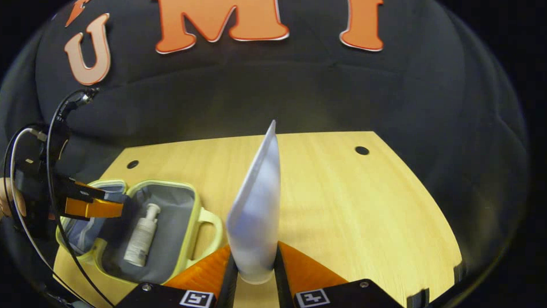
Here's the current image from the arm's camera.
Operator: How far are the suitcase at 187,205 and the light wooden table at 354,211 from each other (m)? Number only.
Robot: 0.401
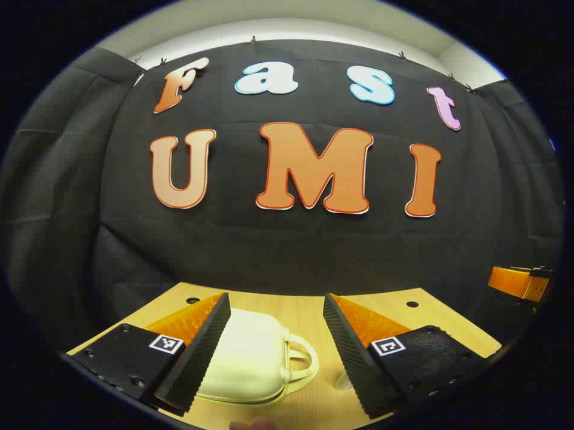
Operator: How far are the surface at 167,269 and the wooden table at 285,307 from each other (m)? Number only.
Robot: 0.530
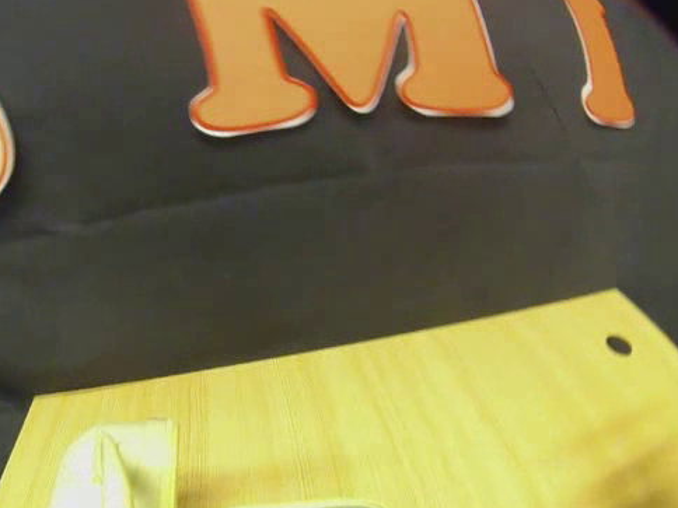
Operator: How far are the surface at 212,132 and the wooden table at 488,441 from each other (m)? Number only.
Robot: 0.562
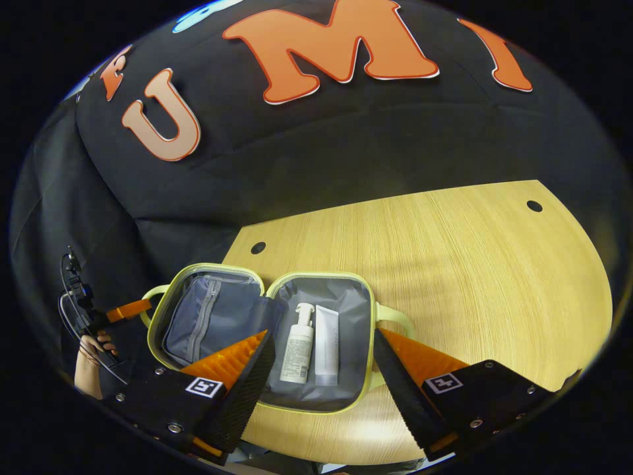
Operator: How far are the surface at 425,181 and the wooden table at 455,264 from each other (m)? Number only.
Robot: 0.270
